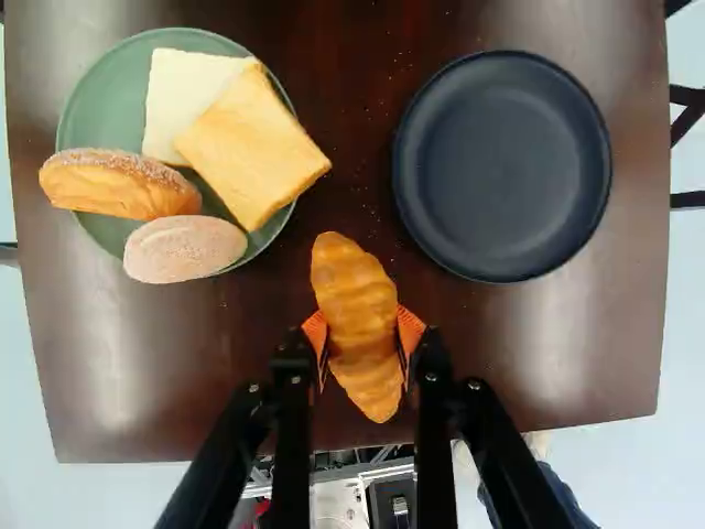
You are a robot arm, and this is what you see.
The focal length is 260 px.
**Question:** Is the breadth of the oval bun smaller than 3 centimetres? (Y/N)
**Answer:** N

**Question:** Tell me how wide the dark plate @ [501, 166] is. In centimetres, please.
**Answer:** Roughly 25.8 centimetres

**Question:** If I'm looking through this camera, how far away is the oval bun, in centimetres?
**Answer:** Roughly 23.9 centimetres

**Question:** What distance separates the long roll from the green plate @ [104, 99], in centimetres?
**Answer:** Roughly 12.5 centimetres

